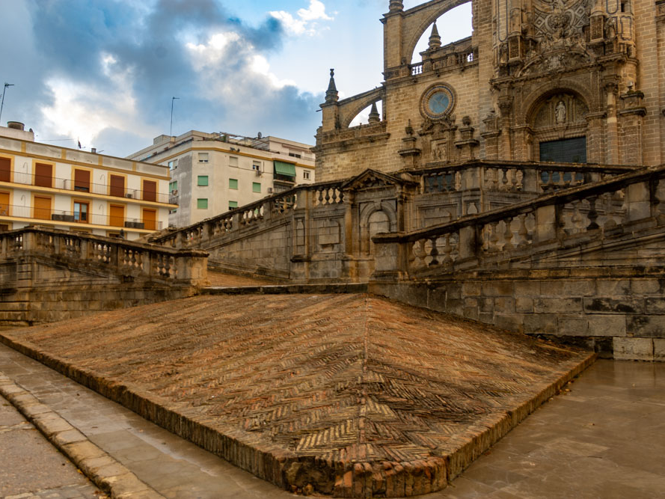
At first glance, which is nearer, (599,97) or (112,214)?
(599,97)

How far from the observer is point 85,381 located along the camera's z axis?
708 centimetres

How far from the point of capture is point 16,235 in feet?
59.9

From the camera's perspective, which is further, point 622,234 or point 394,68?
point 394,68

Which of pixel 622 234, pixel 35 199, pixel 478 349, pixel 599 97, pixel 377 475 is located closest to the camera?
pixel 377 475

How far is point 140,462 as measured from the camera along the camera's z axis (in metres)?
4.12

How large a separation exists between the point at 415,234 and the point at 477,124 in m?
20.8

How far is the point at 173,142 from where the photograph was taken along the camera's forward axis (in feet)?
202

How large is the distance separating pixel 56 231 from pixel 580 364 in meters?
15.3

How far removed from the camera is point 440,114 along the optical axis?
30.3 meters

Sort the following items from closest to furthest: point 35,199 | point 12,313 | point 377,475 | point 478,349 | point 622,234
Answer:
1. point 377,475
2. point 478,349
3. point 622,234
4. point 12,313
5. point 35,199

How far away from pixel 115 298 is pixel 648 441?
13.1 metres

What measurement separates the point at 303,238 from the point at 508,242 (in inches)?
350

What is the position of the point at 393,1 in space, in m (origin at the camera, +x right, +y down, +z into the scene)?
(3.71, -15.18, 33.97)

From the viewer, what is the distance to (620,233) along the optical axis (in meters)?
8.40

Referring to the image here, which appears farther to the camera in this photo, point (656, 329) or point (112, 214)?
point (112, 214)

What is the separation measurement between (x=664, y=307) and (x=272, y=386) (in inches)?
225

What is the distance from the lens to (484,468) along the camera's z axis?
3785mm

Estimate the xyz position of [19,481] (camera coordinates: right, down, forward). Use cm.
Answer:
(-220, 163, 388)

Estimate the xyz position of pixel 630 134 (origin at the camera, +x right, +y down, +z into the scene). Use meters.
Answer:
(12.46, -4.82, 23.26)

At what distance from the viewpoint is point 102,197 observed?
45547 mm

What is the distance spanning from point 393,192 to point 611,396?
10550 mm

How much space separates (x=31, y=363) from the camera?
9166 millimetres
